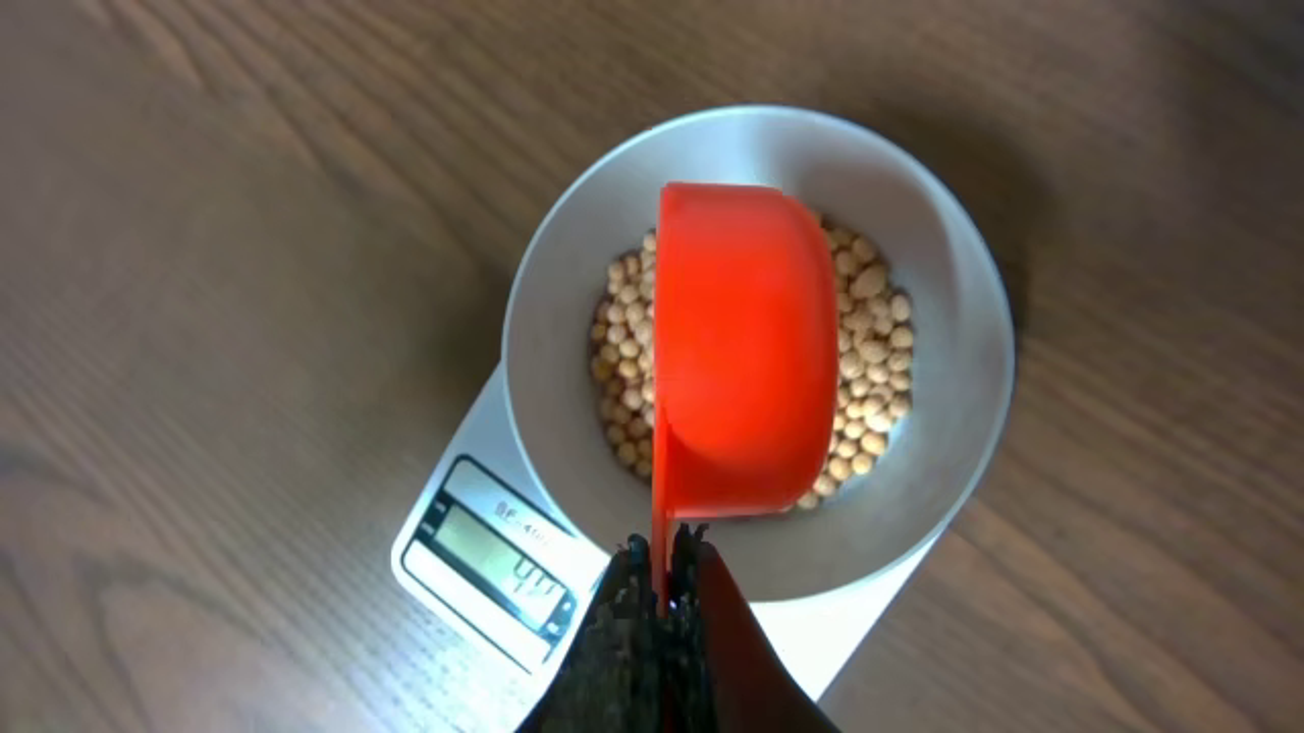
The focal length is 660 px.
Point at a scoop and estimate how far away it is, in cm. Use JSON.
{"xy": [744, 339], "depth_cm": 9.2}
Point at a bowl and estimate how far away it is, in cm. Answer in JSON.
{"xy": [799, 552], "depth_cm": 17.0}
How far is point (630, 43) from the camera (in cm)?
25.0
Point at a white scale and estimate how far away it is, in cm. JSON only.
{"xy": [492, 558], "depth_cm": 23.9}
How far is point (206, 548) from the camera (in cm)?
28.6
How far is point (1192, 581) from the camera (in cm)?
20.9
